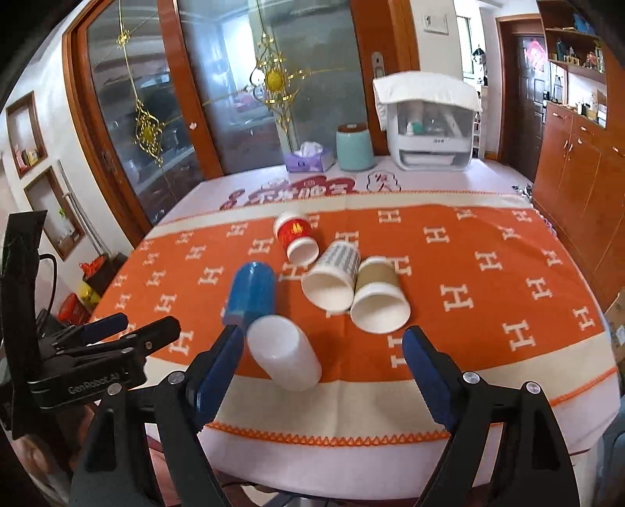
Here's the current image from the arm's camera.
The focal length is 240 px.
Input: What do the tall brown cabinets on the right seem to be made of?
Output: They seem to be made of wood.
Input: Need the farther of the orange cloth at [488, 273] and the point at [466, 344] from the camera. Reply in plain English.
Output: the orange cloth at [488, 273]
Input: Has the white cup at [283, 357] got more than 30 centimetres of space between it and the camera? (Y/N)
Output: N
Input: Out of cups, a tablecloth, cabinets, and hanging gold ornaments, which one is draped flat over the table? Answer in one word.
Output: Tablecloth
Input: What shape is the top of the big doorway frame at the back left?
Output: It looks curved in this view
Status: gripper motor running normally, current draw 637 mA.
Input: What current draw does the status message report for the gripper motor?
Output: The gripper motor's reported current draw is 637 mA.
